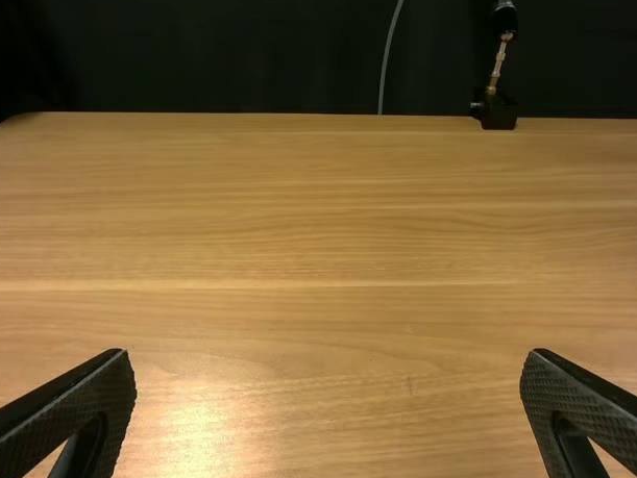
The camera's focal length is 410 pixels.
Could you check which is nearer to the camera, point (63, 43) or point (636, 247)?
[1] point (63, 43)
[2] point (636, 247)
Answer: 2
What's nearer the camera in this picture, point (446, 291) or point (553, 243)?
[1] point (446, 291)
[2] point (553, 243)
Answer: 1
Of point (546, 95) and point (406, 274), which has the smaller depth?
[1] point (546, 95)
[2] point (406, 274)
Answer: 2
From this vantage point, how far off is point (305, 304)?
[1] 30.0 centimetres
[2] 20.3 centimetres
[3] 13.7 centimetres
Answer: 1
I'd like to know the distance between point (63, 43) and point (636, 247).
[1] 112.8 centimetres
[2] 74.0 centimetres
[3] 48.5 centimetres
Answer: 2
